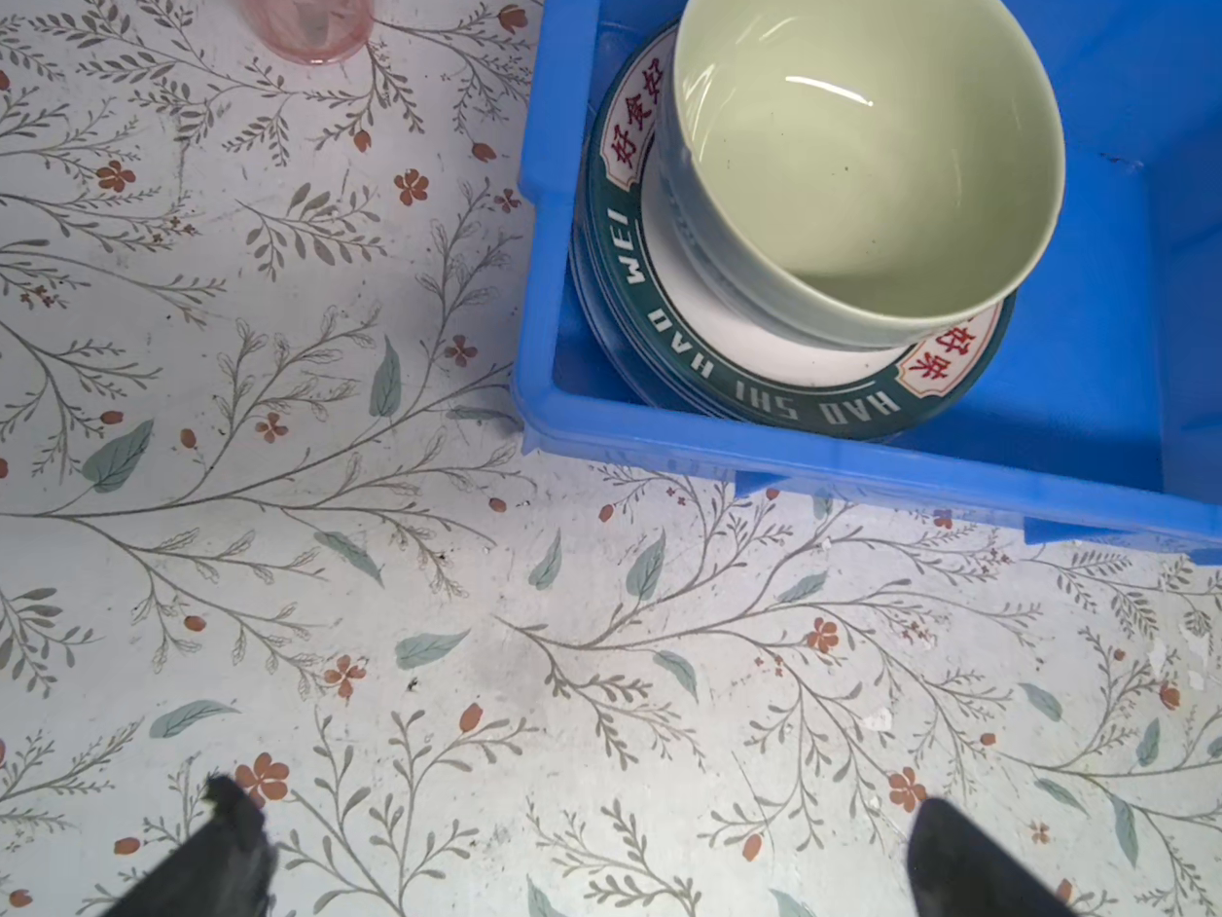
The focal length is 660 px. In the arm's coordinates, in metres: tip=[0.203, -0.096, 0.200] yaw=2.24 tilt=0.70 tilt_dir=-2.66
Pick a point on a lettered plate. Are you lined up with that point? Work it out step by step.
Lettered plate: pixel (759, 391)
Going straight down, the gripper lands at: (501, 699)
Gap right in the image ≈ 0.102 m
Gap up in the image ≈ 0.117 m
Image right, in the arm's axes = (cos(yaw), sin(yaw)) = (cos(2.24), sin(2.24)) = (-0.620, 0.784)
Image up, in the arm's axes = (-sin(yaw), cos(yaw)) = (-0.784, -0.620)
Move = gap right × image right + gap up × image up = 0.102 × (-0.620, 0.784) + 0.117 × (-0.784, -0.620) = (-0.155, 0.007) m
New position = tip + move = (0.203, -0.096) + (-0.155, 0.007) = (0.048, -0.089) m
Length of the move = √((-0.155)² + 0.007²) = 0.155 m
Lined up (within 0.02 m)? 0.155 ≥ 0.02, so no
